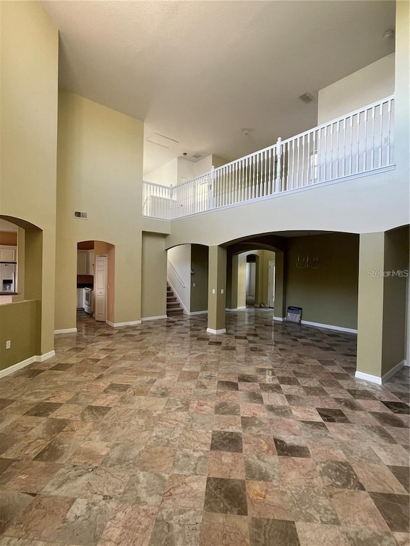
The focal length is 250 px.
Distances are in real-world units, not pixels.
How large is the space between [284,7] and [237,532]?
6.87m

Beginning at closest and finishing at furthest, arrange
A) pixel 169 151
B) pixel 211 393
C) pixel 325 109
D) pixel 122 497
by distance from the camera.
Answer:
pixel 122 497
pixel 211 393
pixel 325 109
pixel 169 151

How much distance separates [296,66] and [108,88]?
15.0 feet

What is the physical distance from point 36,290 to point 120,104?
5647 mm

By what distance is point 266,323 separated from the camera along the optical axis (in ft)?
27.1

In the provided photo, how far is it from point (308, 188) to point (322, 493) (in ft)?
14.7

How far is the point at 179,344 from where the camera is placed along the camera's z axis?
19.1 ft

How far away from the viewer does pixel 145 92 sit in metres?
6.50

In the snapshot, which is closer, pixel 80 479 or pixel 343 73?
pixel 80 479

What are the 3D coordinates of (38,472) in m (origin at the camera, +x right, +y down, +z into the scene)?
(-1.38, 1.66, 2.08)

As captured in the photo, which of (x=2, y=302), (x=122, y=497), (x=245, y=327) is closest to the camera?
(x=122, y=497)

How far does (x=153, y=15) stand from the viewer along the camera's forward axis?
176 inches

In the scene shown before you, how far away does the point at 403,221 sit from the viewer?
3602 millimetres

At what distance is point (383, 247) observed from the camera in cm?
385

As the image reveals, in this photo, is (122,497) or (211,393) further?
(211,393)

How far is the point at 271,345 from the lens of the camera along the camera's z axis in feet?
19.2

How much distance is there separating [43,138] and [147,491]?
536cm

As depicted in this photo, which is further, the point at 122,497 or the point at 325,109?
the point at 325,109

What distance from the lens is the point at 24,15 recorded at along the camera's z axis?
405 cm

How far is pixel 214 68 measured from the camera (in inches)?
222

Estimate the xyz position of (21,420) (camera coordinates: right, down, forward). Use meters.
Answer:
(-2.05, 1.65, 2.80)

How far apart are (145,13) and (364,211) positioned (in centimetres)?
515

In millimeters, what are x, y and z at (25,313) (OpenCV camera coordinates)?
(-3162, 710, 4402)
